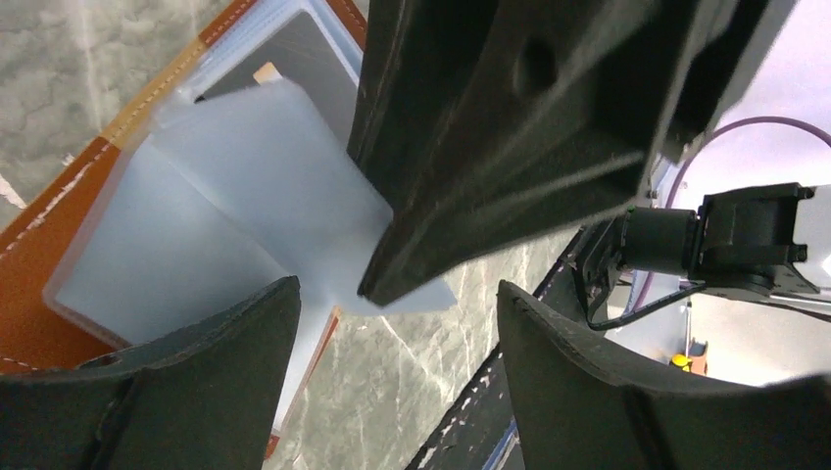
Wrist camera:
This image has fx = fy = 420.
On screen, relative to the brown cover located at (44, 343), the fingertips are higher.
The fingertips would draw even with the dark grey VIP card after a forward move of 7.3 centimeters.
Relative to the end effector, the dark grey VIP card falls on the left.
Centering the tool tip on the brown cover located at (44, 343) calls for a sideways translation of 9.1 centimeters to the left.
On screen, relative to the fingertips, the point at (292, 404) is lower.
